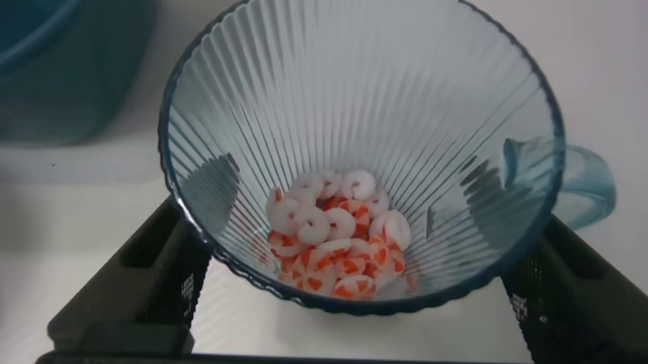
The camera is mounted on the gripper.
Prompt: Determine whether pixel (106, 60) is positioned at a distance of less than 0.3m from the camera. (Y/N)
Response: Y

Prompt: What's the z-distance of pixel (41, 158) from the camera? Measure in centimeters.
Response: 18.0

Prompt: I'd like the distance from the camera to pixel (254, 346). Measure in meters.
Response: 0.147

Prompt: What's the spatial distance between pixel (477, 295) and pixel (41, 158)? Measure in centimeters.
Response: 24.2

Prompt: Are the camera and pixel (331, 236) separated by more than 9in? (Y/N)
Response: N

